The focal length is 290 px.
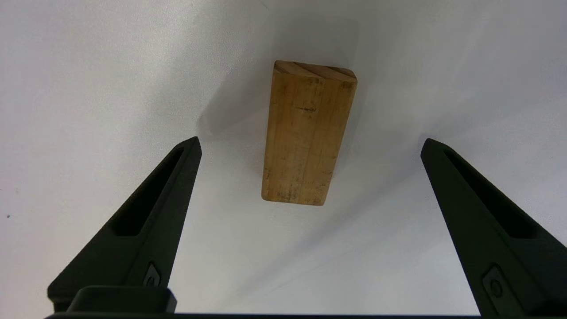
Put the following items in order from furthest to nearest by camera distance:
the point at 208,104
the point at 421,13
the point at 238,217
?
1. the point at 238,217
2. the point at 208,104
3. the point at 421,13

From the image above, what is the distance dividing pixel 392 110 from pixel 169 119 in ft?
0.403

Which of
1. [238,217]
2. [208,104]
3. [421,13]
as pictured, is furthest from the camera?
[238,217]

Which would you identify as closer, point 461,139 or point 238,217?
point 461,139

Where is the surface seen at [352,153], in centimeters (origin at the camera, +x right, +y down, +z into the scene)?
(4.1, -0.5, 17.0)

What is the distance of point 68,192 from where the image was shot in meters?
0.185

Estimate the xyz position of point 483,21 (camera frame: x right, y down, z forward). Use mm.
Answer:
(94, -65, 133)

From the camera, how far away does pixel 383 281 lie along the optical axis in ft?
0.771

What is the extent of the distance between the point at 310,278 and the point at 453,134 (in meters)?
0.151

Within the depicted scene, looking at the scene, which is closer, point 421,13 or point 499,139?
point 421,13

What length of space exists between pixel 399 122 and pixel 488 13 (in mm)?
62

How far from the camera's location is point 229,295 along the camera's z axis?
0.799 ft

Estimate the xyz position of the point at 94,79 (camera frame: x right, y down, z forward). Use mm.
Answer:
(-98, -42, 146)

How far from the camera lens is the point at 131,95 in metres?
0.151

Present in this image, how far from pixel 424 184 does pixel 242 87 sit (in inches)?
5.04

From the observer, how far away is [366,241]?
0.689 ft

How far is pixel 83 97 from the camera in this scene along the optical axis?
0.496 feet

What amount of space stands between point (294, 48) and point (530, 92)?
0.418 ft

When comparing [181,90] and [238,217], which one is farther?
[238,217]

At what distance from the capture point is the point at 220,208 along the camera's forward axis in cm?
19.3

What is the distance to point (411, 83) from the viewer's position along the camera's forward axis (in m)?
0.148

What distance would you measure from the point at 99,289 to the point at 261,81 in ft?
0.374

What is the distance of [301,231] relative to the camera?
204 millimetres
